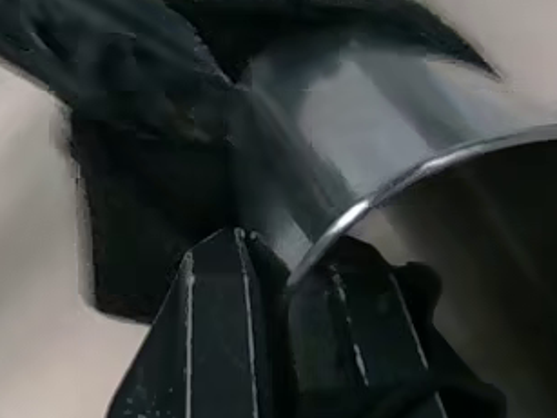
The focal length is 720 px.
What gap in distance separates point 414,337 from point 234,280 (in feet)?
0.061

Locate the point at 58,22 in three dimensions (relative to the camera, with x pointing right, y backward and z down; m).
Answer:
(-0.036, -0.113, -0.031)

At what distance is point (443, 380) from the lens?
6.6 cm

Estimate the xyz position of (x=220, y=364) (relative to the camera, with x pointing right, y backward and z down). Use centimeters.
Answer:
(-0.5, -6.5, 1.4)

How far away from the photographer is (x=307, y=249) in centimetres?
7.6

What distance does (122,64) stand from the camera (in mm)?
115

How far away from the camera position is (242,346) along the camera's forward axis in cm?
6.7

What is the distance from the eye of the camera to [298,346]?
0.070m

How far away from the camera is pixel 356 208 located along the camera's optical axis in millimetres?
74

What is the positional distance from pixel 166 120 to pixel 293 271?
52 millimetres

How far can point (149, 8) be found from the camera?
0.383ft

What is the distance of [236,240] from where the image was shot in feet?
0.276

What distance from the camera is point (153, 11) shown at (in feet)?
0.383

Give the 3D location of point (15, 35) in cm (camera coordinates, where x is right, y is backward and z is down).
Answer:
(-4.4, -11.4, -2.9)
